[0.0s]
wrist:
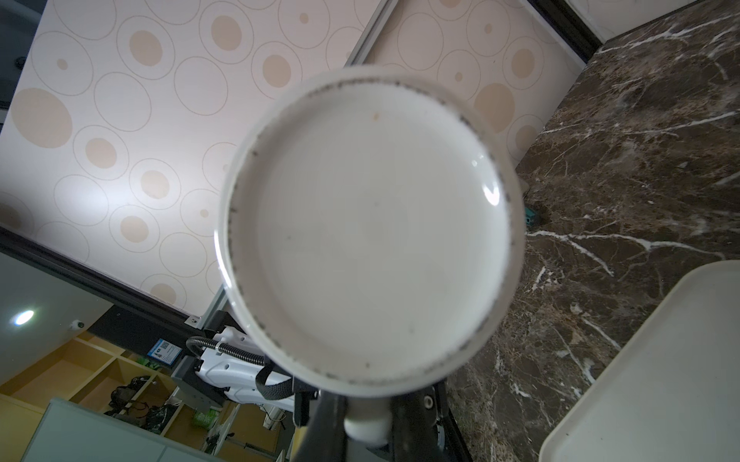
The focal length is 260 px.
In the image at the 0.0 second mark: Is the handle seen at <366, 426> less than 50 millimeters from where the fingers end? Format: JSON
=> {"value": true}
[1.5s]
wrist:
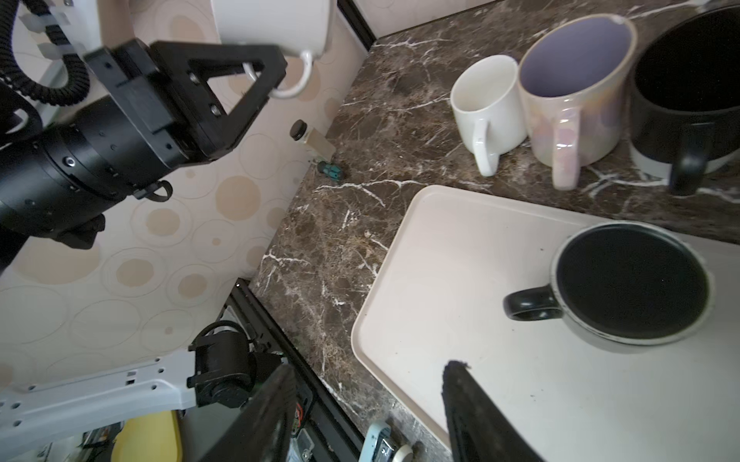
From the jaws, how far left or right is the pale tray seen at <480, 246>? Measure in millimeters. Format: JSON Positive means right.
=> {"right_mm": 147}
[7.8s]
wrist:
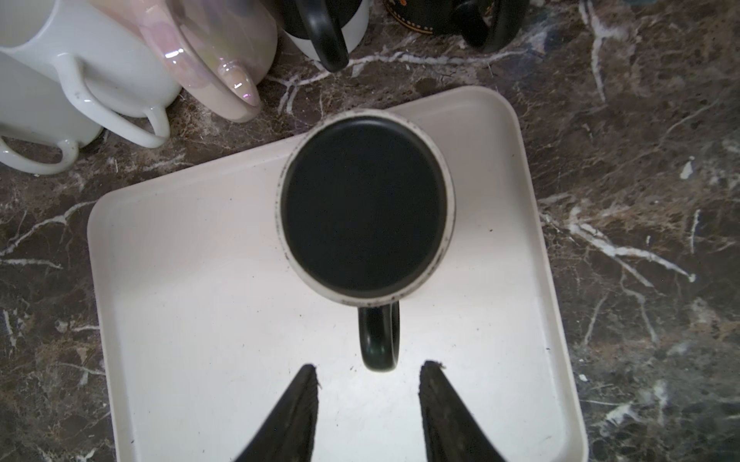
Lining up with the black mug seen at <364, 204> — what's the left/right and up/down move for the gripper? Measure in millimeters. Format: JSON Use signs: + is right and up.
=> {"right_mm": -1, "up_mm": 46}
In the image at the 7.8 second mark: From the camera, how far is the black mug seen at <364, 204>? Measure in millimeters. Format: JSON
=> {"value_mm": 111}
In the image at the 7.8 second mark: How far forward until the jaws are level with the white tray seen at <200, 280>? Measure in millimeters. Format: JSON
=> {"value_mm": 128}
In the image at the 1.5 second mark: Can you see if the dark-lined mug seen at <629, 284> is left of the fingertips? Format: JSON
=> {"value": false}
